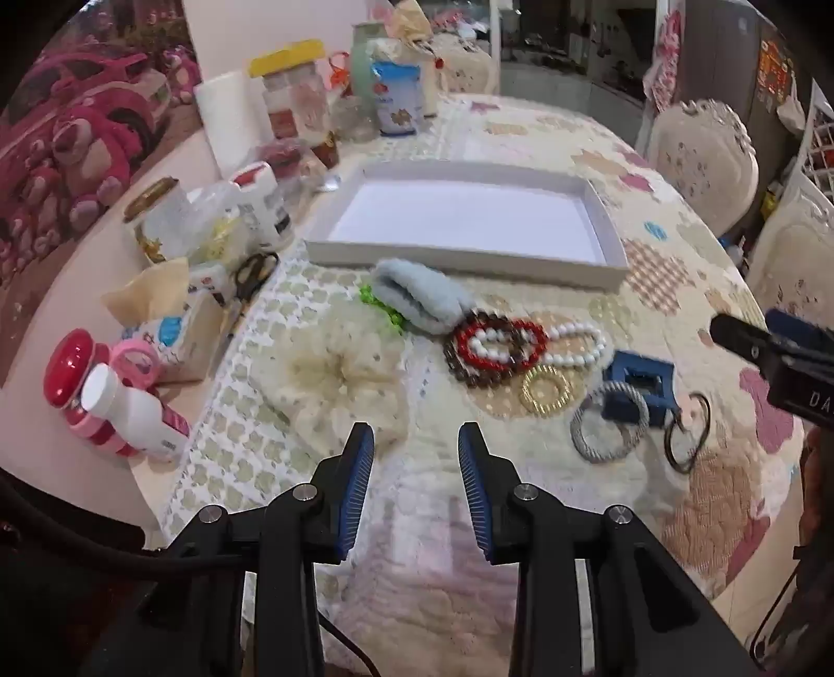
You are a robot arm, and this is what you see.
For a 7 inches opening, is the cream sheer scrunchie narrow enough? yes
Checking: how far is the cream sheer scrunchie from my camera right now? approximately 8.9 inches
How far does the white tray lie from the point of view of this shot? approximately 14.3 inches
